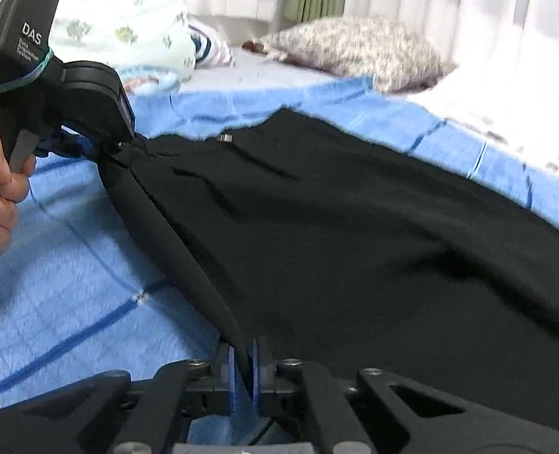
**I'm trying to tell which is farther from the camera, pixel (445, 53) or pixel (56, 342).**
My answer is pixel (445, 53).

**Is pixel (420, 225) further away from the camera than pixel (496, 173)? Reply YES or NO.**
NO.

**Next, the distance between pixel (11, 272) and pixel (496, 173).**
~0.638 m

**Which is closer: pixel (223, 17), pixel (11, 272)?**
Pixel (11, 272) is nearer.

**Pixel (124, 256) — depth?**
0.231 m from the camera.

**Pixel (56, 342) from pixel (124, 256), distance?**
I get 0.080 m.

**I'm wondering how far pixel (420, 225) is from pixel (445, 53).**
Around 1.501 m, point to point.

